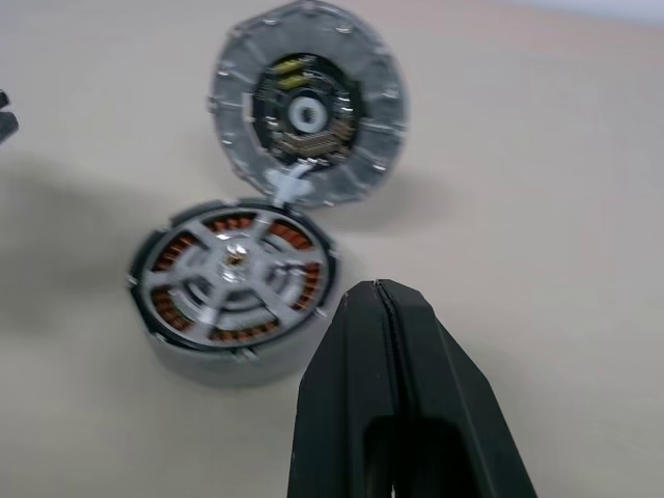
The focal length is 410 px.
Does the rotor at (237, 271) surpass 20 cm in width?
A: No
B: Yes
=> A
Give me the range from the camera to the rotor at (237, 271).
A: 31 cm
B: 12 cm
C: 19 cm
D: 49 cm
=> C
